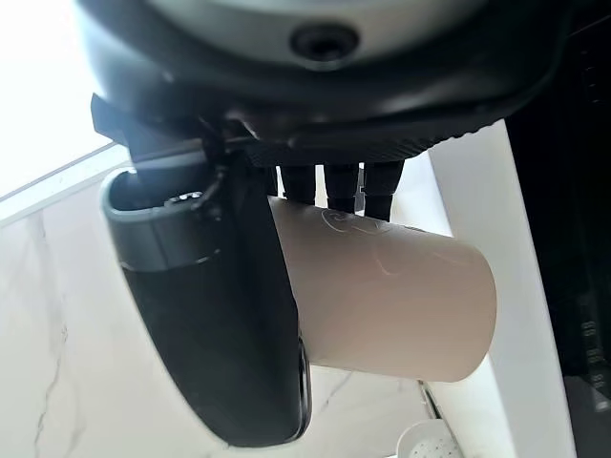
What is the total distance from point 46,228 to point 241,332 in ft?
2.943

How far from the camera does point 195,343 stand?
0.199ft

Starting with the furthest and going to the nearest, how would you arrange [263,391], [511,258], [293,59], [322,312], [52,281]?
1. [52,281]
2. [511,258]
3. [322,312]
4. [263,391]
5. [293,59]

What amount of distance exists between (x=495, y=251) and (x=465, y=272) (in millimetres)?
57

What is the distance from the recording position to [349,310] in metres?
0.102

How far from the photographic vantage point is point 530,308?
0.539ft

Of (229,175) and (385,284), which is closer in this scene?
(229,175)

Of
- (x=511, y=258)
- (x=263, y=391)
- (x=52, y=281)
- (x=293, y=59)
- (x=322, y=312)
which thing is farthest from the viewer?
(x=52, y=281)

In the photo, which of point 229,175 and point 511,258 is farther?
point 511,258

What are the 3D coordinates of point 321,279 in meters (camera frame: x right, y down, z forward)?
(0.006, 0.015, 0.102)

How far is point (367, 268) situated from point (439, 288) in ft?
0.105

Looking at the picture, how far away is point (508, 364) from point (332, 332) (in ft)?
0.481

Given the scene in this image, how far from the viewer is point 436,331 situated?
4.39 inches

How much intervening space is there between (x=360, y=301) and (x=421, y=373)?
0.143 ft

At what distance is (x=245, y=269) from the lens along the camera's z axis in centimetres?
5.9

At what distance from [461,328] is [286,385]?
0.077 m

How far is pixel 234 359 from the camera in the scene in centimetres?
6.4

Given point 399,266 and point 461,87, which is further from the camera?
point 399,266

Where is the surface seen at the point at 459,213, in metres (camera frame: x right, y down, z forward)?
(0.086, -0.014, 0.158)

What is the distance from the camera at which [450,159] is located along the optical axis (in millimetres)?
152

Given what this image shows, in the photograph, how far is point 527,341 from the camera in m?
0.170

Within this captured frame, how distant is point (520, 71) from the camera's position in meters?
0.047

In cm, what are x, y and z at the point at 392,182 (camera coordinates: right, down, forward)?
(4.1, -2.5, 13.1)
